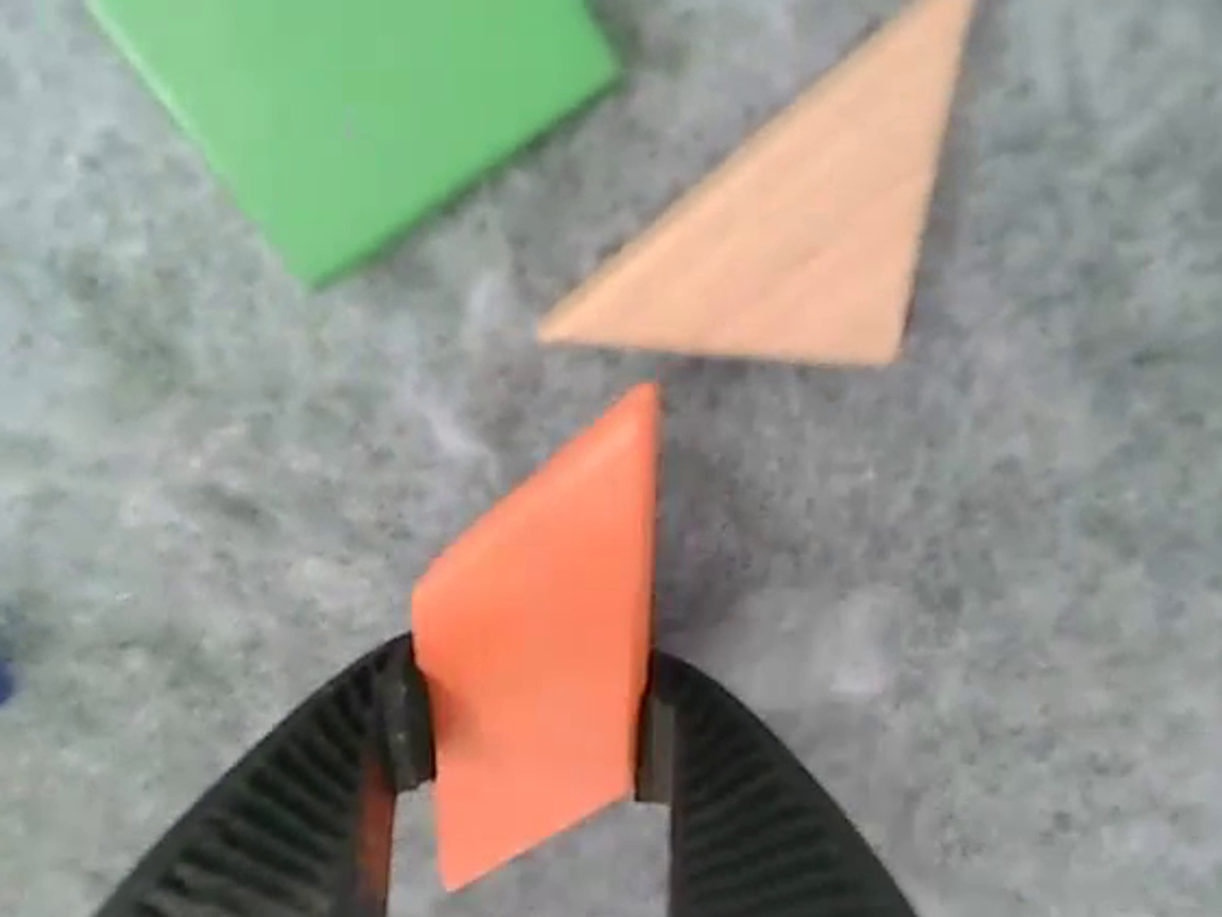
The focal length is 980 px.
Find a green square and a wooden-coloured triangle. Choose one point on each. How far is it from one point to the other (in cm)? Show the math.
Green square: at (360, 101), depth ≈ 9.6 cm
Wooden-coloured triangle: at (793, 236), depth ≈ 10.1 cm
Offset in the image plane ≈ 4.5 cm
Depth offset = 10.1 - 9.6 = 0.5 cm
Straight-line distance = sqrt(offset in the image plane^2 + depth offset^2) = sqrt(4.5^2 + 0.5^2) = 4.5 cm
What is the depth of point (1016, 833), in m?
0.14
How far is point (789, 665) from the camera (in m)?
0.13
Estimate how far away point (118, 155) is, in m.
0.11
